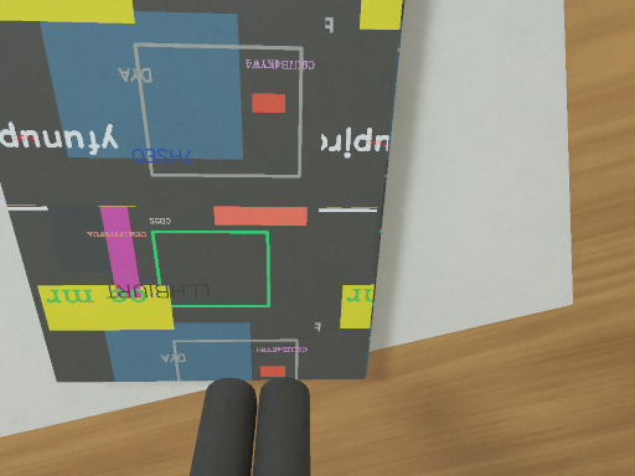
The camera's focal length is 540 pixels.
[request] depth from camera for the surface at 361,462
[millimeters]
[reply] 320 mm
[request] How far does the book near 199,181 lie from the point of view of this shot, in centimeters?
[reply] 20.5 cm
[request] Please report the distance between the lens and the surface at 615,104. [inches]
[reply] 8.6 in
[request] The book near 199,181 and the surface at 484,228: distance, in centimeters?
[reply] 12.7 cm
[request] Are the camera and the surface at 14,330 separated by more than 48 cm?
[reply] no
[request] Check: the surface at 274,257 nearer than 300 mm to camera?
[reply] yes
